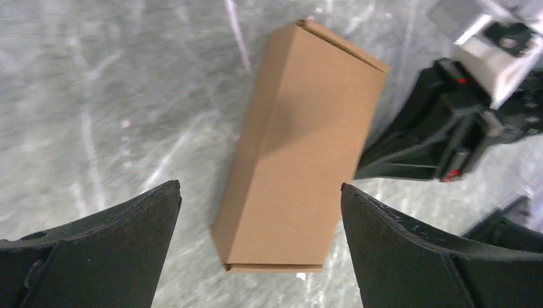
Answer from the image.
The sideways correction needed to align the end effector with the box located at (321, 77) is 42 mm right.
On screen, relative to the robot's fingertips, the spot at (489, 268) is lower.
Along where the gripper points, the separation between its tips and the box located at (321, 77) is 87 mm.
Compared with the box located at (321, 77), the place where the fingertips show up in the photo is lower.
